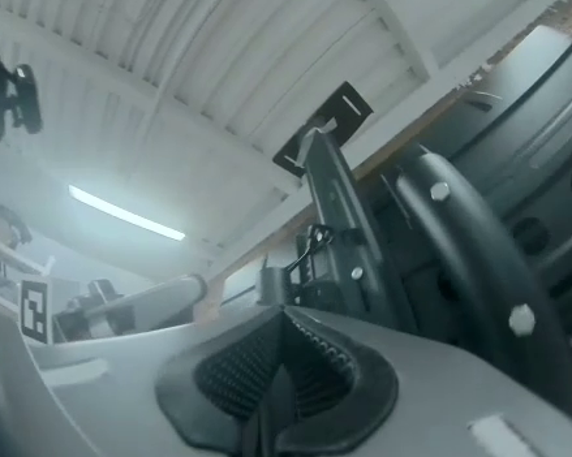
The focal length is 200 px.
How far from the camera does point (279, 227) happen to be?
1731 mm

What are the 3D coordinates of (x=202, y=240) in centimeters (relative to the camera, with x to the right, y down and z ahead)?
(-107.8, 16.1, 245.4)

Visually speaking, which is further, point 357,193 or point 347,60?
point 347,60

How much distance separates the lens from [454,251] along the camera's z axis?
0.115 meters

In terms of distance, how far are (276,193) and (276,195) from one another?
38 mm

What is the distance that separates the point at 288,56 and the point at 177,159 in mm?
1228

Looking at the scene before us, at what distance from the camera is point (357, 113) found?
0.387 metres

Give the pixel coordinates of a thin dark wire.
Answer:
(304,255)

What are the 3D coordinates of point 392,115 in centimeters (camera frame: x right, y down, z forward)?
(78.8, -82.0, 121.2)

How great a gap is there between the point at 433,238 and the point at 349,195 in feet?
0.416

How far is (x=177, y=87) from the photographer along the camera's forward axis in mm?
1114

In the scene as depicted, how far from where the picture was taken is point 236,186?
1.858 metres

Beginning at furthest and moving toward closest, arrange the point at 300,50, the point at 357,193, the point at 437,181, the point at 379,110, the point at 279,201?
the point at 279,201 > the point at 379,110 > the point at 300,50 > the point at 357,193 > the point at 437,181

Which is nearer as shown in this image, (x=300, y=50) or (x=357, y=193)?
(x=357, y=193)

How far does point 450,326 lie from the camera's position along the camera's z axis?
0.419 feet

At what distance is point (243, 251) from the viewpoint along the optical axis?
203.3cm

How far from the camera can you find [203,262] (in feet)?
8.931
